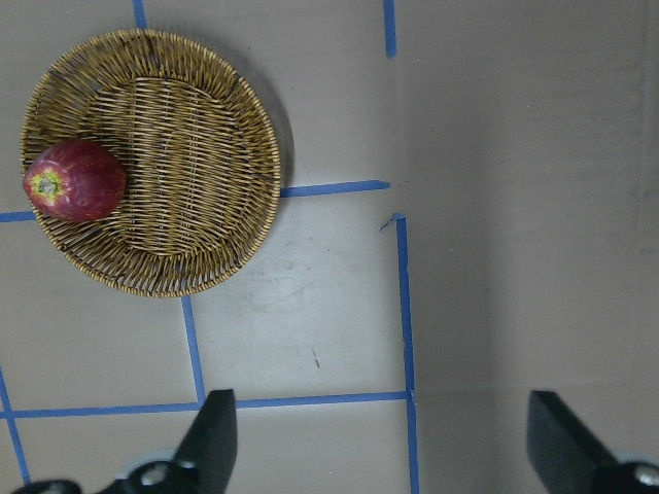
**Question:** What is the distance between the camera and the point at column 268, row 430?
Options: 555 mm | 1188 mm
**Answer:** 555 mm

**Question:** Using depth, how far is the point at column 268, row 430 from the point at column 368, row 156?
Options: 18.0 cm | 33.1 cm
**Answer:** 33.1 cm

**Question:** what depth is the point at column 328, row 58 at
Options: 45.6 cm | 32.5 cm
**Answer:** 45.6 cm

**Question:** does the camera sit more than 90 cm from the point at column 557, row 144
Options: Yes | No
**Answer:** No

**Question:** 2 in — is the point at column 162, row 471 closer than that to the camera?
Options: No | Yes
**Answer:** No

